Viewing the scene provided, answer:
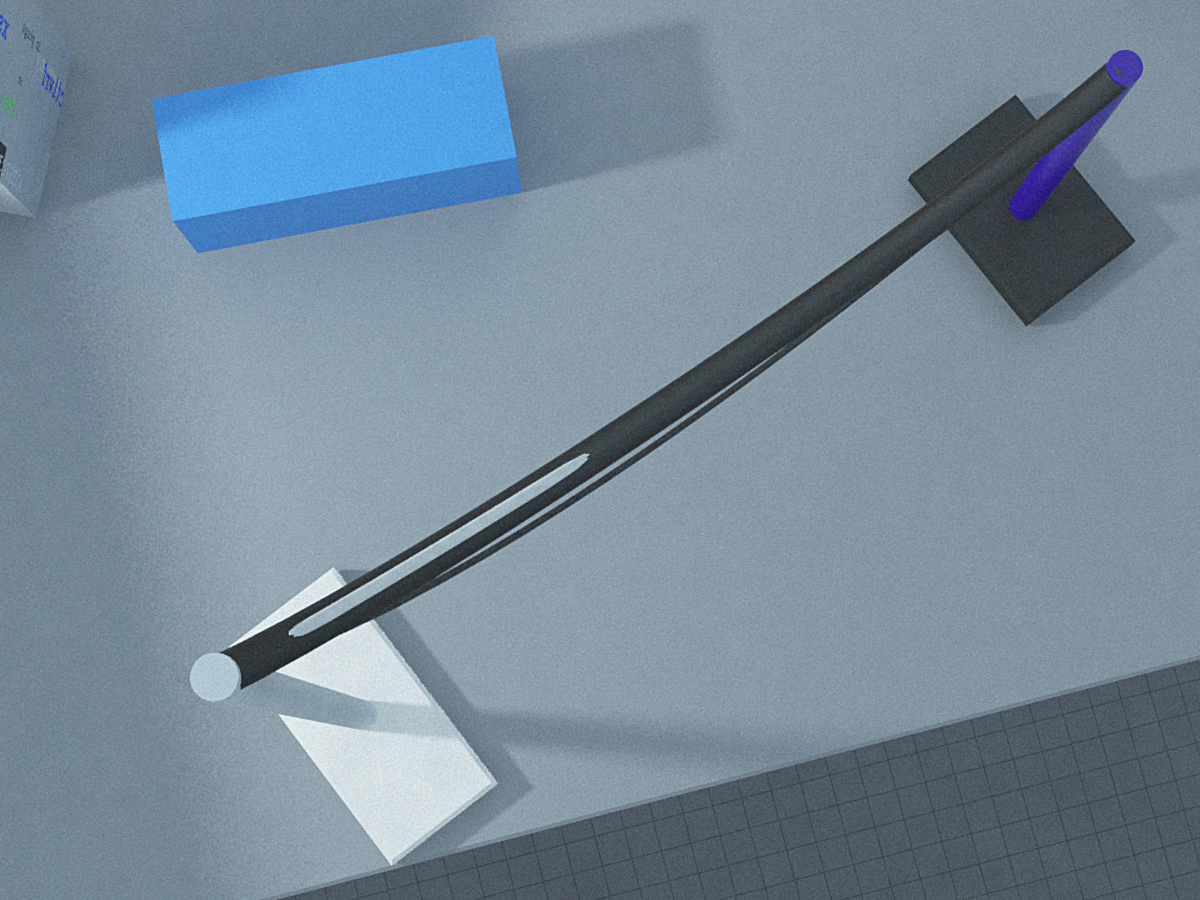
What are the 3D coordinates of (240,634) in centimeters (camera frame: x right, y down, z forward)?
(-17.3, 8.9, 114.3)

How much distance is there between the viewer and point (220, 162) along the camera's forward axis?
3.625 feet

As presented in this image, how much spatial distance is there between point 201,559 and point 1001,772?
0.988 m

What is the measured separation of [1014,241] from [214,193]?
0.383 meters

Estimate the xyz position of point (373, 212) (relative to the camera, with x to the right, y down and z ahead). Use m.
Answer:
(-0.110, -0.115, 1.155)

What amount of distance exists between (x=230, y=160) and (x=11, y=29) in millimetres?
113

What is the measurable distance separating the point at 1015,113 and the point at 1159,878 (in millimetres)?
973

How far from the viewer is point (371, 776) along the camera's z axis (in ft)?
3.672

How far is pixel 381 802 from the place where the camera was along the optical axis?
111.7 cm

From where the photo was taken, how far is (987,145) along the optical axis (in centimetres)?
116.0

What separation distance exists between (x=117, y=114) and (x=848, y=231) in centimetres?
36.6

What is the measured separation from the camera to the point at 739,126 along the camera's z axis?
1.177m

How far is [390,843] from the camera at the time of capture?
1115 mm

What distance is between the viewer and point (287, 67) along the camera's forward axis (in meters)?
1.182

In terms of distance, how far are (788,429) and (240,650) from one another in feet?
1.614

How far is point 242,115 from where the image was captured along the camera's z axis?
3.635 ft

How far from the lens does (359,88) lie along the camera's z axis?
3.641 feet

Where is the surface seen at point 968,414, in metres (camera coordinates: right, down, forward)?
(0.179, -0.017, 1.157)
